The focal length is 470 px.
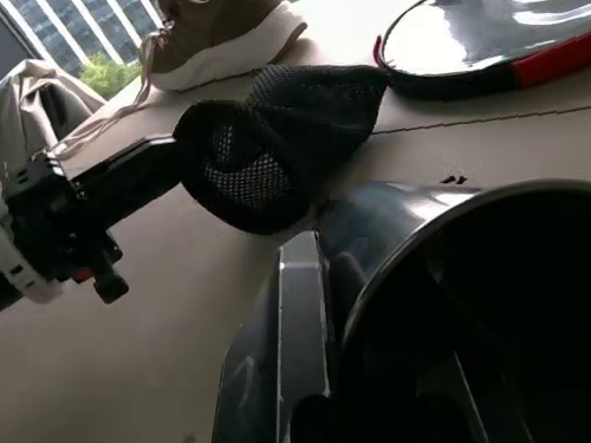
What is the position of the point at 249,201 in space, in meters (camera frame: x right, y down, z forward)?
(-0.024, -0.010, 0.244)

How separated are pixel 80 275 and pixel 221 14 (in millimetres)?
340

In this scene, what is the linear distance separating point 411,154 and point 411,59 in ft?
0.278

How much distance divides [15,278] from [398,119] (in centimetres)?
22.5

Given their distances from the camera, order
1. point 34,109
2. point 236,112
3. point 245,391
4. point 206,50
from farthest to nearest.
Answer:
point 34,109 > point 206,50 > point 236,112 > point 245,391

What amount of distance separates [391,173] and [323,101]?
54 mm

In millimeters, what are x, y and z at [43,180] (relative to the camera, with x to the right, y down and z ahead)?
(-112, -18, 205)

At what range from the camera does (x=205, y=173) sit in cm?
24.3

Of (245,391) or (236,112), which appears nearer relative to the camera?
(245,391)

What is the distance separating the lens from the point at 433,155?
25.1cm

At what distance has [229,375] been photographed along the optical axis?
6.1cm

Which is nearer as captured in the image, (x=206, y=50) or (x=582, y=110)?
(x=582, y=110)

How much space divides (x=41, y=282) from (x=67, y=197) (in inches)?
1.58

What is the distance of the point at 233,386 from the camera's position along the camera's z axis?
0.059 metres

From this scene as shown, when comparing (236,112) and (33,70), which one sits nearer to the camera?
(236,112)

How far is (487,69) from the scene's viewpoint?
256 mm

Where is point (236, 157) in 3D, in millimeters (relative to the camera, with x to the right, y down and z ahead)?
(-29, -32, 235)

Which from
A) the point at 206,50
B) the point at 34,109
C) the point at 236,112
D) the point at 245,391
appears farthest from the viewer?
the point at 34,109

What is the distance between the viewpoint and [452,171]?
234mm

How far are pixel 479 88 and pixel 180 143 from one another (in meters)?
0.166

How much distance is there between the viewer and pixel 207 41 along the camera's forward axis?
0.499m

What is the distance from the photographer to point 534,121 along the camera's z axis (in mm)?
235

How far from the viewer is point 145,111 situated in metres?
0.581
